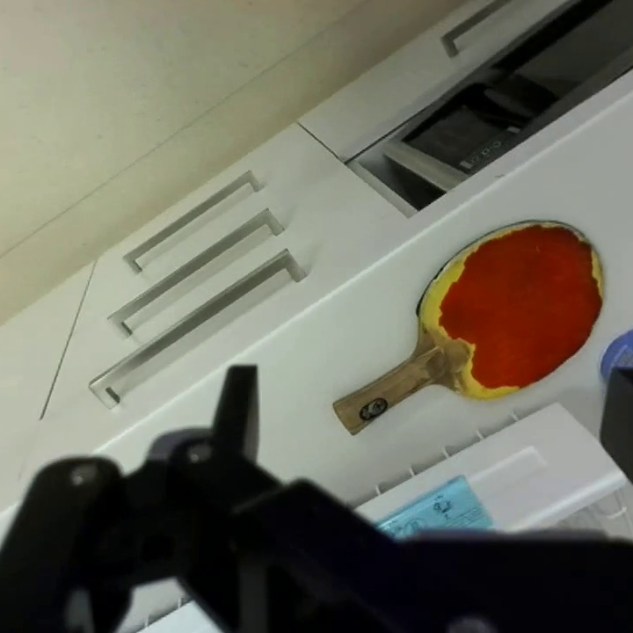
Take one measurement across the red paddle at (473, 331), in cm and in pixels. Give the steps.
Actual size ≈ 25.4 cm
Edge pixels: (338, 415), (597, 255)
Size in the image = sqrt((597 - 338)^2 + (415 - 255)^2) = 304 px
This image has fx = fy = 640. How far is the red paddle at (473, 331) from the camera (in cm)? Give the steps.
Distance from the camera = focal length * actual size / size in the image = 640 * 25.4 / 304 = 53.5 cm
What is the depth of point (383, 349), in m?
0.545
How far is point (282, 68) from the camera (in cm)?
134.6
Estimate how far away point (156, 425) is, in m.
0.531
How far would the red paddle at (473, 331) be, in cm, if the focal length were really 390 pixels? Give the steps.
Distance from the camera = focal length * actual size / size in the image = 390 * 25.4 / 304 = 32.6 cm
